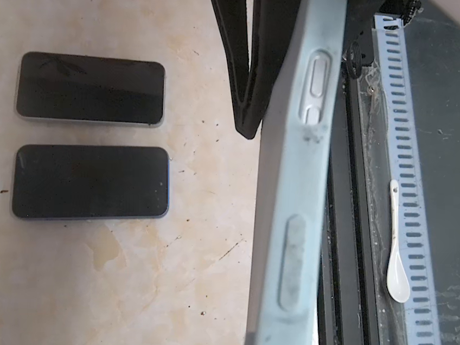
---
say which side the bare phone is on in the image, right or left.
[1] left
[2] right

[1]

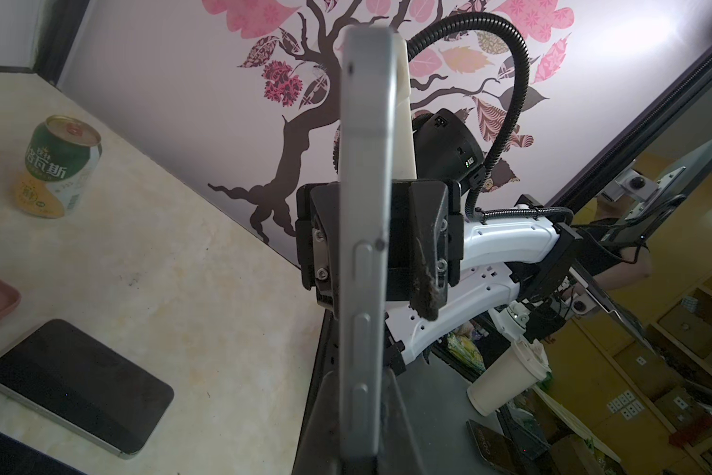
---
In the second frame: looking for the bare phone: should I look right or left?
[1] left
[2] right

[2]

